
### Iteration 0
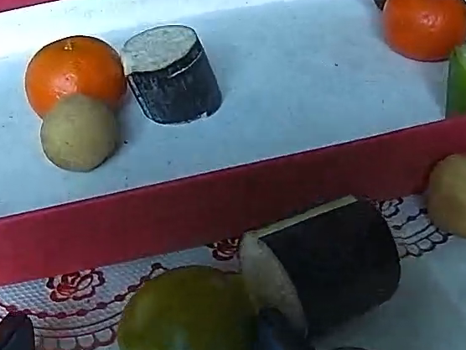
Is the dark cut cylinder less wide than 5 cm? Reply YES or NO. YES
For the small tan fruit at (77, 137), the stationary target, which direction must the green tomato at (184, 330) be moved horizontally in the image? left
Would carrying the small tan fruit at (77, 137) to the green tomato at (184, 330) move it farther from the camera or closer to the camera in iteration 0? closer
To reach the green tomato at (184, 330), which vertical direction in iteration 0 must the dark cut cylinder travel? down

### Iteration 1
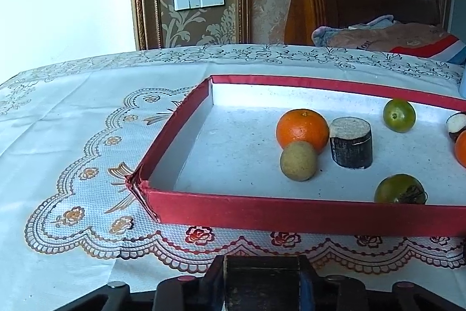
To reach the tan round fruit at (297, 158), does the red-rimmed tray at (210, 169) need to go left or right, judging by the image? right
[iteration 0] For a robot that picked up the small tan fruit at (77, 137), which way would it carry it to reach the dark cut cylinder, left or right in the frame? right
